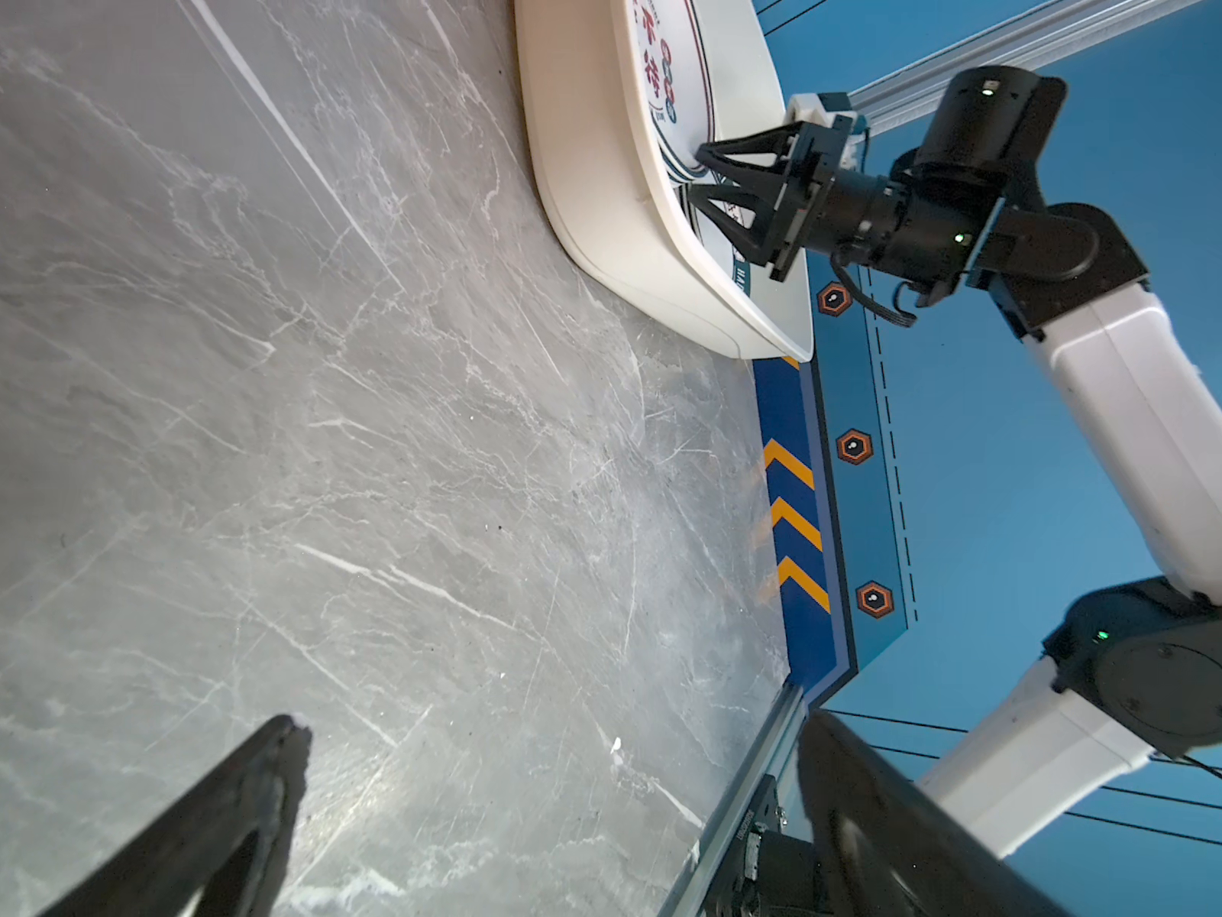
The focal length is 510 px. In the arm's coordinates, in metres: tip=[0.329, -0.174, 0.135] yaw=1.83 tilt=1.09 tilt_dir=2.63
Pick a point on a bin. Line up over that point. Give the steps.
Bin: pixel (600, 198)
Spot straight below the gripper: (239, 676)
Error right in the image ≈ 0.139 m
Error up in the image ≈ 0.225 m
Image right, in the arm's axes = (cos(yaw), sin(yaw)) = (cos(1.83), sin(1.83)) = (-0.256, 0.967)
Image up, in the arm's axes = (-sin(yaw), cos(yaw)) = (-0.967, -0.256)
Move = error right * image right + error up * image up = 0.139 * (-0.256, 0.967) + 0.225 * (-0.967, -0.256) = (-0.253, 0.077) m
Goal = tip + move = (0.329, -0.174) + (-0.253, 0.077) = (0.076, -0.097) m
Length of the move = sqrt((-0.253)^2 + 0.077^2) = 0.264 m
Lined up already (within 0.02 m)? 0.264 >= 0.02, so no
